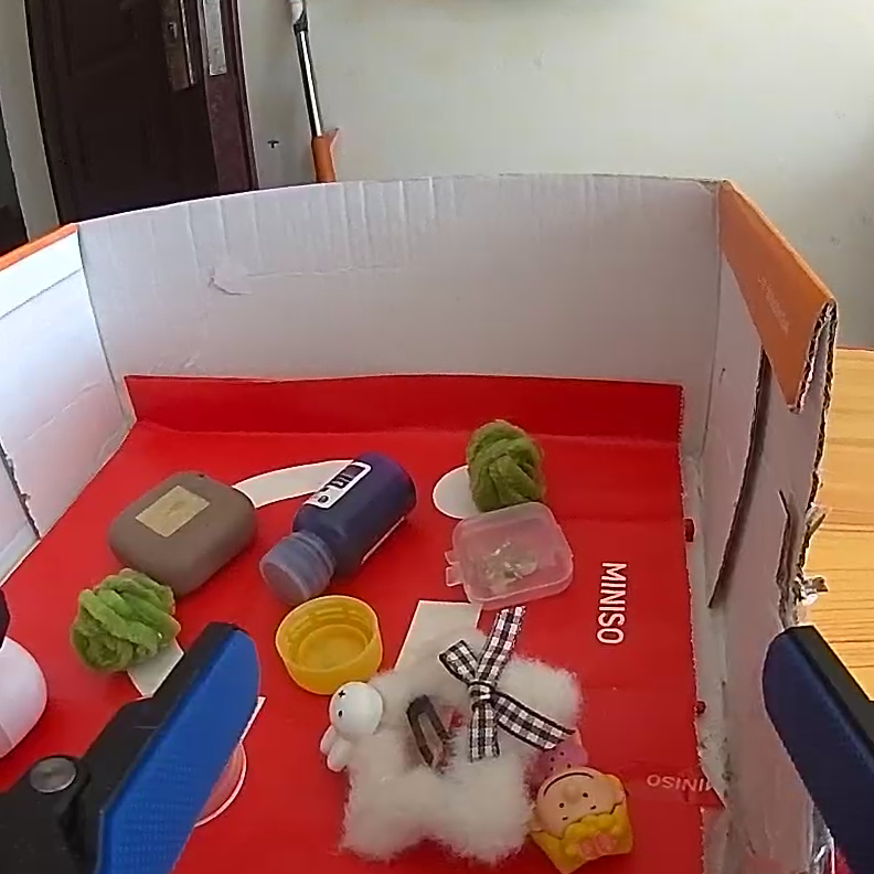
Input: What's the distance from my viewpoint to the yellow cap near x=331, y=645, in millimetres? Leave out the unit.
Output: 185
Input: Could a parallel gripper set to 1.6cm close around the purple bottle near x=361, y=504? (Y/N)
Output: N
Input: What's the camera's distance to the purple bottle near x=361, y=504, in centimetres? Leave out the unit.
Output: 21.4
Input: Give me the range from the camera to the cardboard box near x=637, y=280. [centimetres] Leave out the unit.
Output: 23.5
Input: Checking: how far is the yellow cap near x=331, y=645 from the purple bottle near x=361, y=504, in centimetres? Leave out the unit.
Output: 4.8
